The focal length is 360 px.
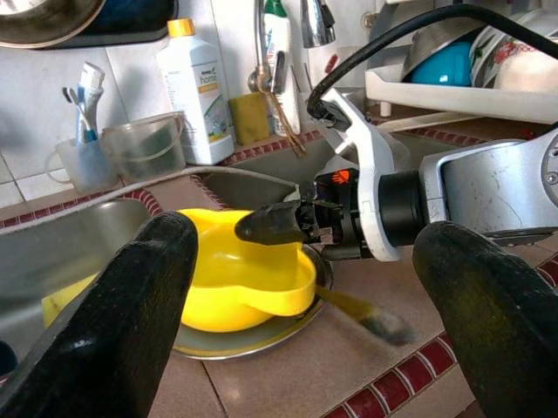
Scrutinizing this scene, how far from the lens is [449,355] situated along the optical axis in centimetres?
22.2

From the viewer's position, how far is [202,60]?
54.7cm

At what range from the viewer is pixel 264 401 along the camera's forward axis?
0.674ft

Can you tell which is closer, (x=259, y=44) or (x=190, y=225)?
(x=190, y=225)

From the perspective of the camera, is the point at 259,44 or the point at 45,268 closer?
the point at 45,268

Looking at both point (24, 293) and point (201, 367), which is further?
point (24, 293)

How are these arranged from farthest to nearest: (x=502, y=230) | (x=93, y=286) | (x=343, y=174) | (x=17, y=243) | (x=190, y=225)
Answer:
(x=17, y=243), (x=343, y=174), (x=502, y=230), (x=190, y=225), (x=93, y=286)

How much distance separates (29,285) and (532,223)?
2.077 feet

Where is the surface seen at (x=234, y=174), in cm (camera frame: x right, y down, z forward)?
(-8.4, -5.8, 63.0)

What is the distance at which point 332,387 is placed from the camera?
20.7 cm

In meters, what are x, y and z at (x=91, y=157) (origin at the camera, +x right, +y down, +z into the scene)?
(-0.292, -0.077, 0.539)

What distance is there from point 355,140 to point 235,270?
0.467 ft

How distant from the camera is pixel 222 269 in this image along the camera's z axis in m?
0.29

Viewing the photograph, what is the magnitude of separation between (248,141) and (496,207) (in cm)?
56.6

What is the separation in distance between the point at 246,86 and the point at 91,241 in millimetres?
400

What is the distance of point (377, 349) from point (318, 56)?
2.197ft

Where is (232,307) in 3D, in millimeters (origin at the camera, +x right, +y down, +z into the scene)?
(-30, 62, 216)

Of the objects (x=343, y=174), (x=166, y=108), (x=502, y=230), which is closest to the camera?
(x=502, y=230)

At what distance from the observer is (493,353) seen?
0.07 m

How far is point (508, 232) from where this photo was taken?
0.17m

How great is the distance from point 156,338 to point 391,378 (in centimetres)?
18.3

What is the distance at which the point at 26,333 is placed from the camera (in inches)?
20.23

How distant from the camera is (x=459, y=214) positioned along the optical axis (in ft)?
0.60
